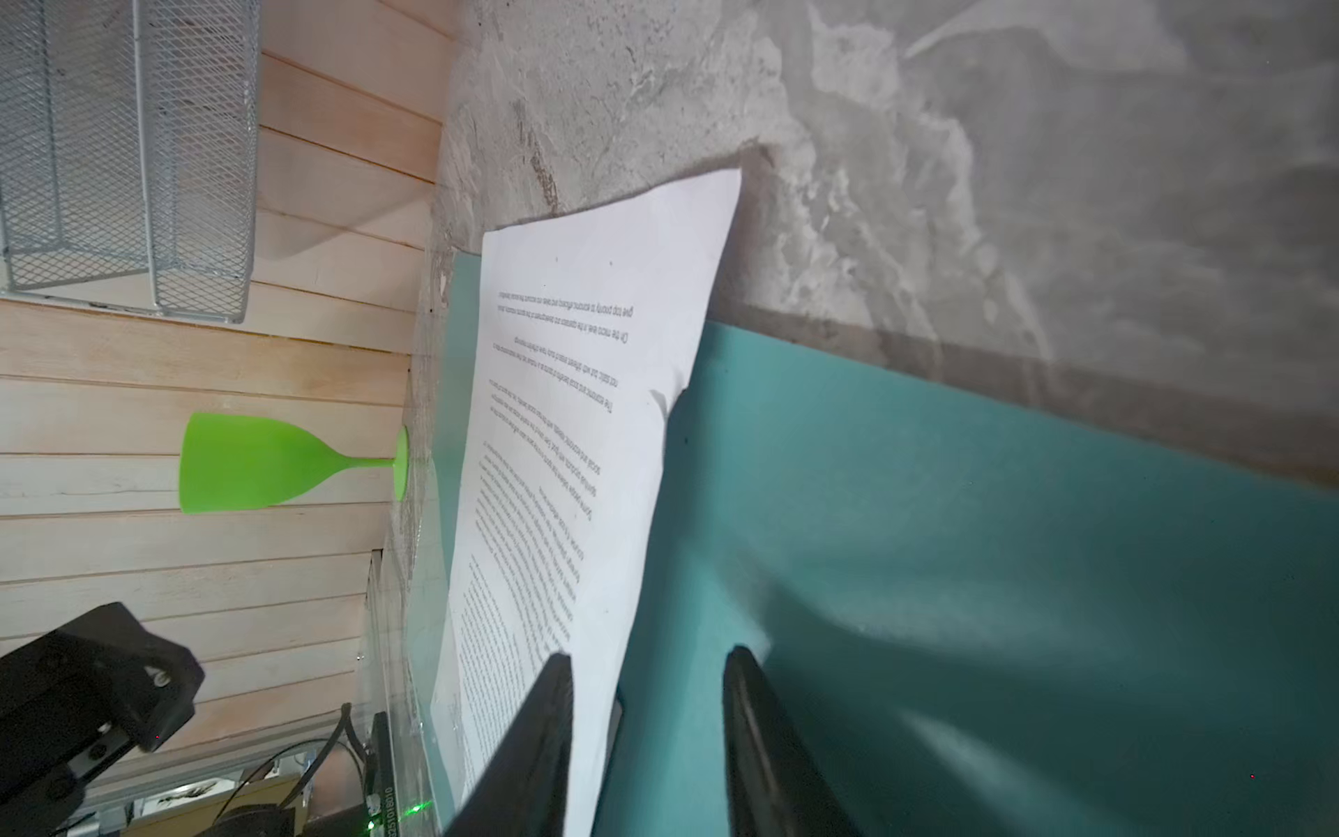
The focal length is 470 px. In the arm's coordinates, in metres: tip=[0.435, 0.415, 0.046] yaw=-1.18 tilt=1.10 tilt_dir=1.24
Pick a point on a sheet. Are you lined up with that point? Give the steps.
Sheet: pixel (579, 405)
Where the gripper would land if lowered vertically: (722, 653)
Error right in the picture ≈ -0.061 m
Error up in the picture ≈ 0.063 m
Picture right, in the arm's axes = (cos(yaw), sin(yaw)) = (cos(-1.18), sin(-1.18)) = (0.381, -0.925)
Picture up, in the arm's axes = (-sin(yaw), cos(yaw)) = (0.925, 0.381)
Move = error right × picture right + error up × picture up = -0.061 × (0.381, -0.925) + 0.063 × (0.925, 0.381) = (0.035, 0.080) m
New position = tip + move = (0.435, 0.415) + (0.035, 0.080) = (0.470, 0.495) m
Distance to move = √(0.035² + 0.080²) = 0.087 m
Lined up (within 0.02 m)? 0.087 ≥ 0.02, so no
